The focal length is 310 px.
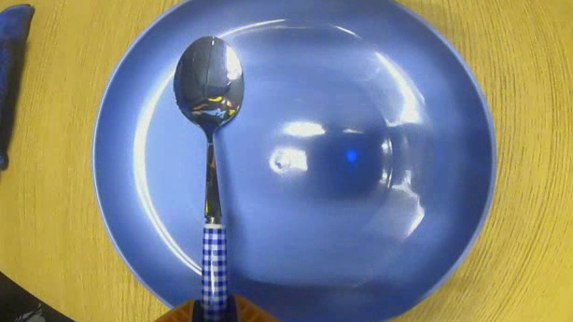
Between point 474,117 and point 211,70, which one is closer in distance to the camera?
point 474,117

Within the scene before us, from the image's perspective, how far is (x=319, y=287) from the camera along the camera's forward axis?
0.15 meters

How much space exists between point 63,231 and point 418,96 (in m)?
0.27

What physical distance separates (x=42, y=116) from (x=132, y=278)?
0.578 ft

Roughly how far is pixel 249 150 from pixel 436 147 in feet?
0.33

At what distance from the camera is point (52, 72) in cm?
19.7

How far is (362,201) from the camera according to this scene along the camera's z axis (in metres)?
0.15

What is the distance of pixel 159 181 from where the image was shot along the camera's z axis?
163mm

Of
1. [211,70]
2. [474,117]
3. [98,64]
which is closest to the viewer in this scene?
[474,117]

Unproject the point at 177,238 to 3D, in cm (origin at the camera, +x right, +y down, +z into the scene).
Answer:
(-6.0, 5.0, 15.9)

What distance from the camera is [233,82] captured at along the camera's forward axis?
158mm

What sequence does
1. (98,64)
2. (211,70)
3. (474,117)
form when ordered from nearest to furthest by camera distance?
(474,117) < (211,70) < (98,64)

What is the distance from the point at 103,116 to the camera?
0.15 meters

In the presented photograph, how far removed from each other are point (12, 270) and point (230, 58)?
0.33 m

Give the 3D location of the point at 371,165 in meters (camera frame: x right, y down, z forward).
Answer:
(0.044, 0.002, 0.154)

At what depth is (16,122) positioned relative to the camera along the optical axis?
20.5 centimetres

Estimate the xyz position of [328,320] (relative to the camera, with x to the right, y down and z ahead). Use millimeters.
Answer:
(28, 97, 144)

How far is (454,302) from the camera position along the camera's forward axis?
147 mm

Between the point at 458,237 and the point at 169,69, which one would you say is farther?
the point at 169,69

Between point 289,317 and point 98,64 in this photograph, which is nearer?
point 289,317

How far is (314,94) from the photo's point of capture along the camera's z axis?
15.6cm

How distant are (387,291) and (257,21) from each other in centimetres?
18.0

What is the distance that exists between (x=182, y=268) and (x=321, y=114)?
0.12 m
